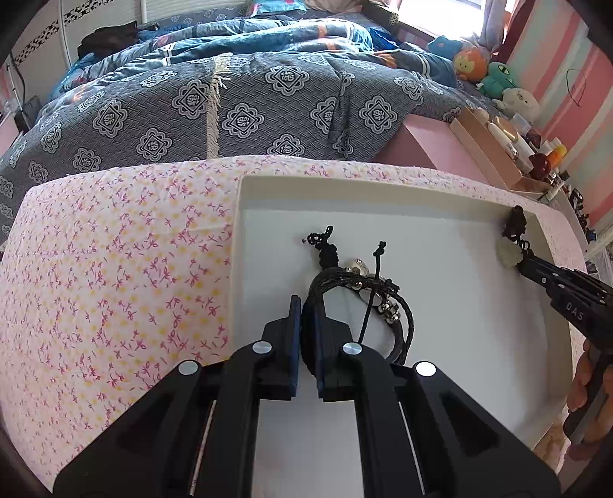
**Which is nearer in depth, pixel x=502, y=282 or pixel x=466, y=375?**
pixel x=466, y=375

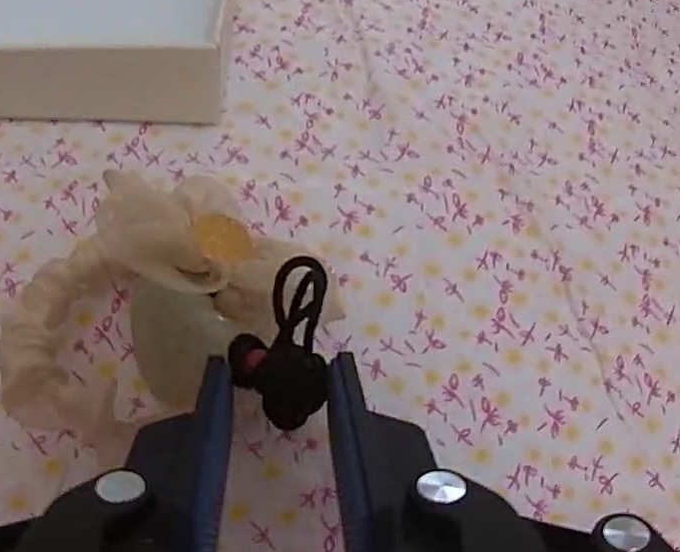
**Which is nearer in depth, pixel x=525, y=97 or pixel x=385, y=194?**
pixel x=385, y=194

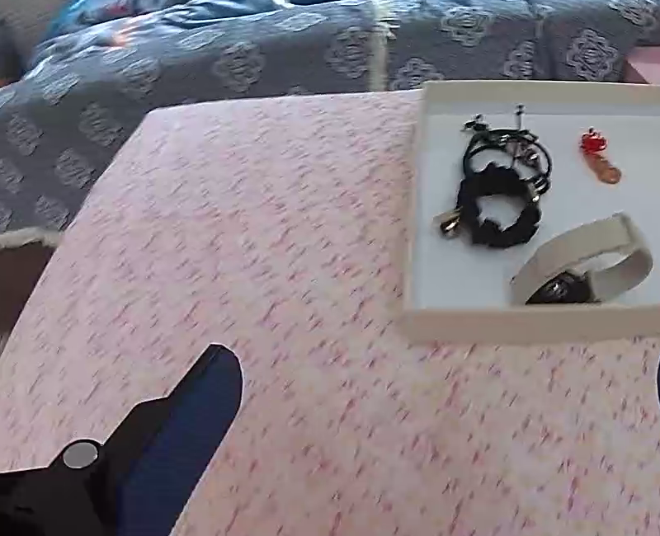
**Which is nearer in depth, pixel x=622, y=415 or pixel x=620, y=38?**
pixel x=622, y=415

